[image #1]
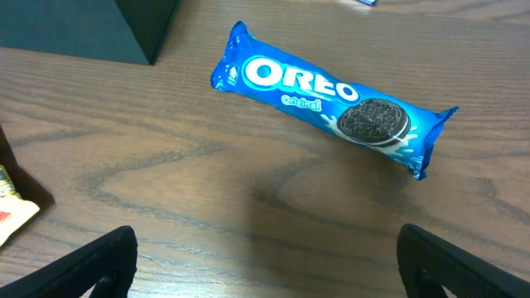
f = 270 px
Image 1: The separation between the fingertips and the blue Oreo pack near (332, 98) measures 13.0 cm.
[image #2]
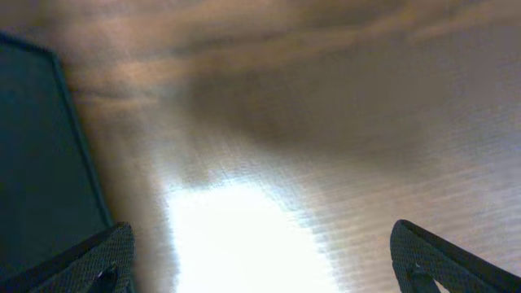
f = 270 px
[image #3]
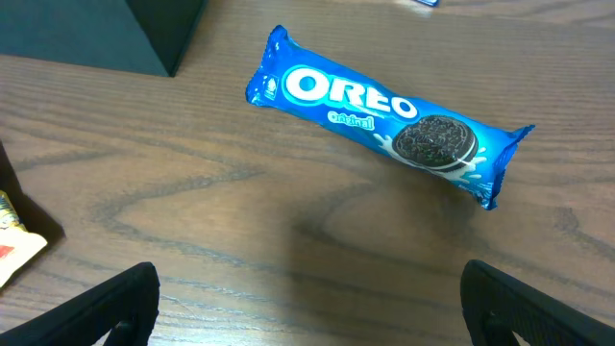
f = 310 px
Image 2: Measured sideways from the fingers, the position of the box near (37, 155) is 10.0 cm to the left.
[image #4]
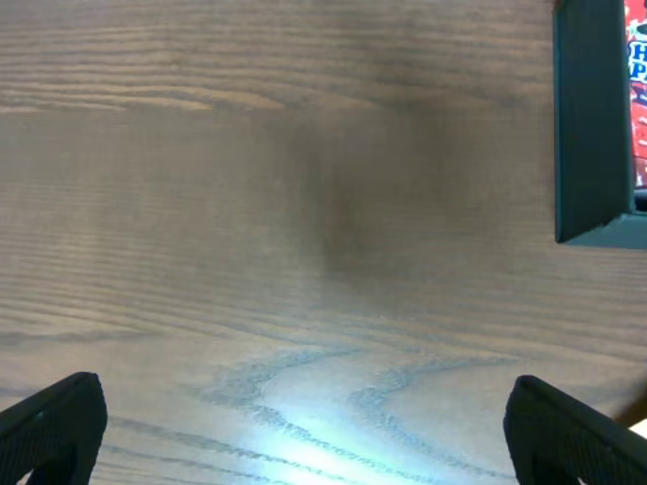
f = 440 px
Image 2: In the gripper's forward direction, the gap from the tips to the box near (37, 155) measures 3.3 cm.
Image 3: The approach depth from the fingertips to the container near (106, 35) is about 16.7 cm.
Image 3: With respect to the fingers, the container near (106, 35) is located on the left.
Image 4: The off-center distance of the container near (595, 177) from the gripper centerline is 17.3 cm to the right.
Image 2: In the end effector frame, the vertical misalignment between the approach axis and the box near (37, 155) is 1.8 cm up.
